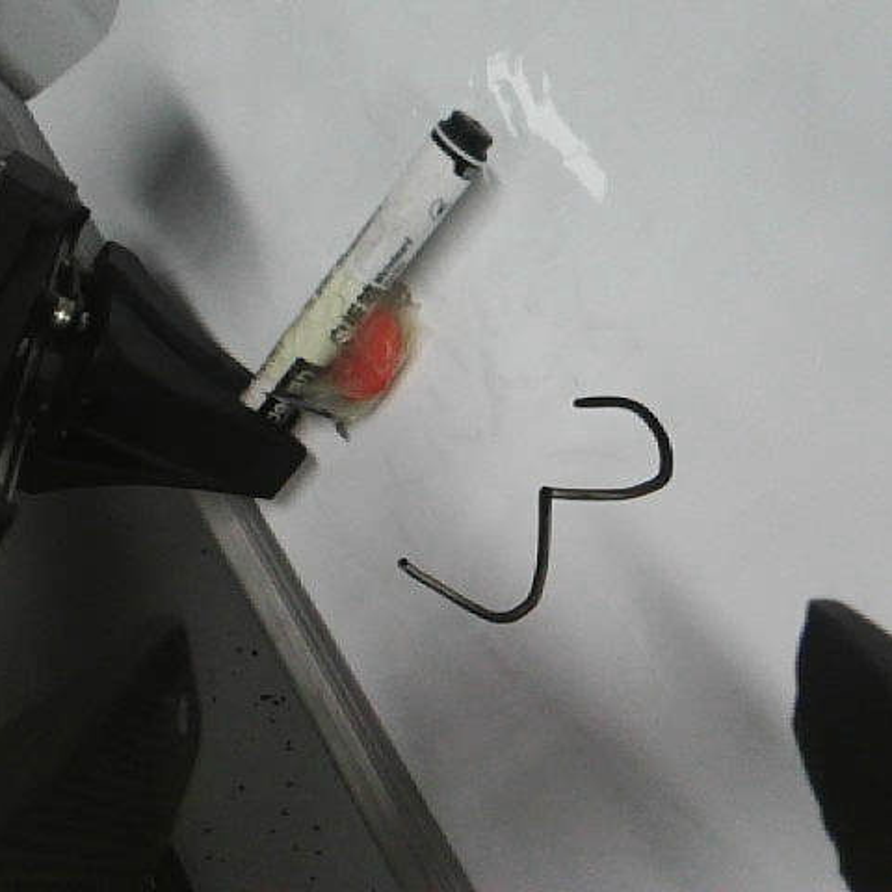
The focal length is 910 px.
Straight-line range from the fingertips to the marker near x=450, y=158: 16.0cm.
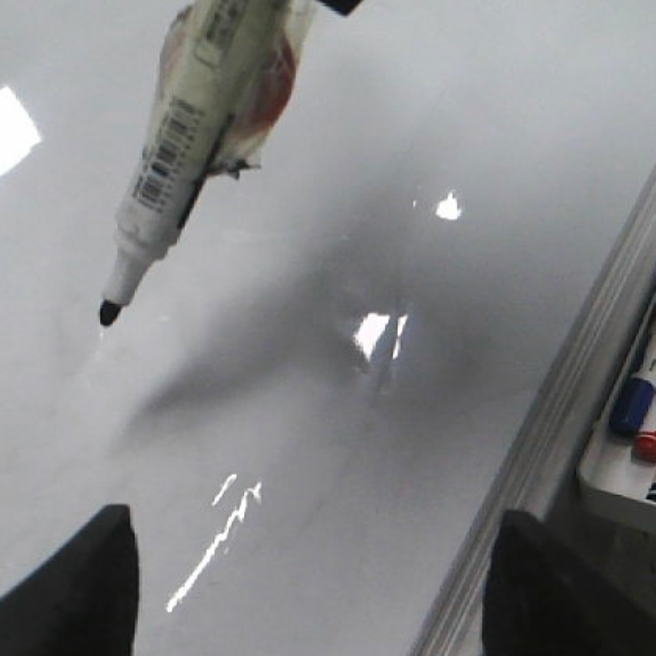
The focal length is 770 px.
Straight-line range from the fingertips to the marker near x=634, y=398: 36.7cm.
